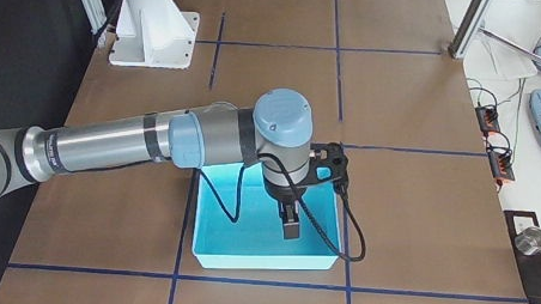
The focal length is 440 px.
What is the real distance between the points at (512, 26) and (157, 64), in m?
1.341
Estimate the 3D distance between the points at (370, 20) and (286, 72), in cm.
40.3
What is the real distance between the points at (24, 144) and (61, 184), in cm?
48.3
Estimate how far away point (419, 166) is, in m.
1.197
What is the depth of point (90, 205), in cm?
113.0
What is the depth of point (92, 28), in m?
1.440
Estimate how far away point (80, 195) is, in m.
1.149
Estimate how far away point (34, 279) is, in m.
1.019
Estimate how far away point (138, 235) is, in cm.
108.5
